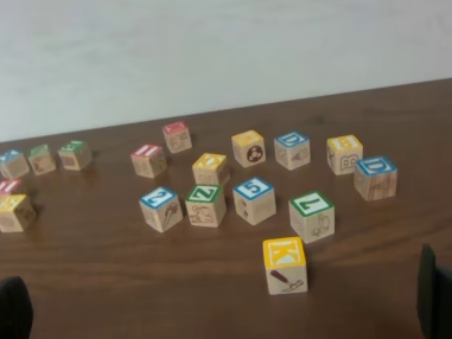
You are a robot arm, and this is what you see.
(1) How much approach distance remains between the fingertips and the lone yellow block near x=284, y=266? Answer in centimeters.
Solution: The approach-axis offset between the TCP and the lone yellow block near x=284, y=266 is 15.8 centimeters.
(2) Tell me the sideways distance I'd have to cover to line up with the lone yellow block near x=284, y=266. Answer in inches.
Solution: The lateral move that lines the hand up with the lone yellow block near x=284, y=266 is 1.9 inches to the right.
